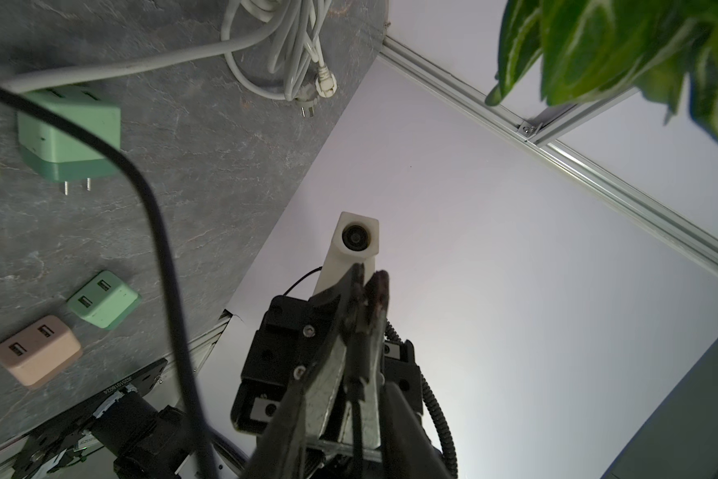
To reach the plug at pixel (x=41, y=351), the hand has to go left.
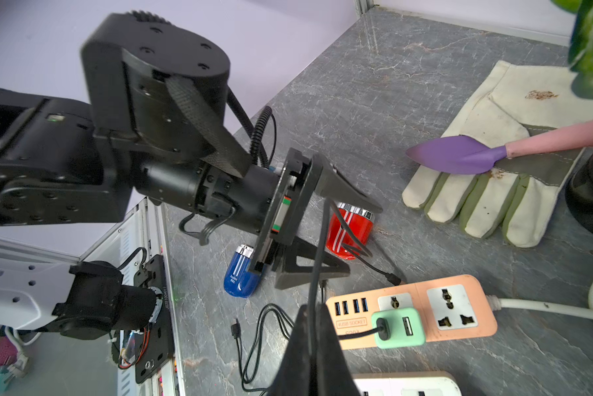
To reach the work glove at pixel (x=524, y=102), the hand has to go right.
